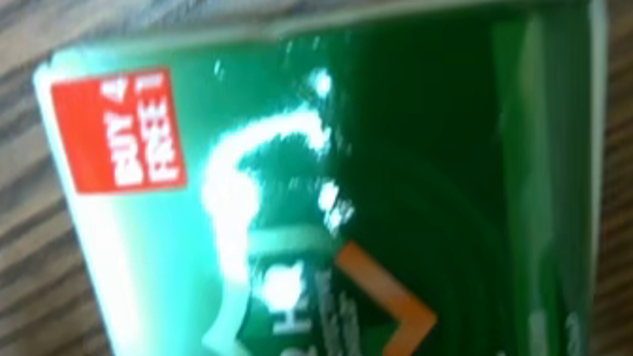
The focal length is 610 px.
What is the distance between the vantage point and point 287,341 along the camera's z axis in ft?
0.203

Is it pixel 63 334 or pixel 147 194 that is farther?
pixel 63 334

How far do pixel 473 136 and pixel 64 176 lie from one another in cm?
3.9

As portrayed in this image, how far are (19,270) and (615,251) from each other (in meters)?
0.088

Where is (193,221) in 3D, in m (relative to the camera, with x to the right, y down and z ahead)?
(-0.012, 0.004, 0.060)

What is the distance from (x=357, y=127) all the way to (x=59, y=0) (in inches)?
1.94

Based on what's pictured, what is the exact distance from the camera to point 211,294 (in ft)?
0.202

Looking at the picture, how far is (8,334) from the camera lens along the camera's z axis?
0.320ft

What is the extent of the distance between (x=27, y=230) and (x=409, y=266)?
61mm

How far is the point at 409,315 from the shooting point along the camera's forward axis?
0.195 ft

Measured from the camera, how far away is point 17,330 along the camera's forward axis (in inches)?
3.82

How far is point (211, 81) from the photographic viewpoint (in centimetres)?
5.7

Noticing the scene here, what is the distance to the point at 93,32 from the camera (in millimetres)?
84

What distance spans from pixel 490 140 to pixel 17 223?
0.070 m

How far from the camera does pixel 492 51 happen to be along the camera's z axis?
0.174 feet

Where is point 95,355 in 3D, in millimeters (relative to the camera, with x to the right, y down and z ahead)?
(-34, 28, 97)

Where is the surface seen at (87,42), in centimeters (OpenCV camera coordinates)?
(-3.0, -1.8, 8.4)

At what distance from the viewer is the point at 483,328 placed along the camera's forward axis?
59 mm

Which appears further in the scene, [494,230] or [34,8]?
[34,8]

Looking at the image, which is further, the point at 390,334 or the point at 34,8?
the point at 34,8

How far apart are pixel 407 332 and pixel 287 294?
13mm
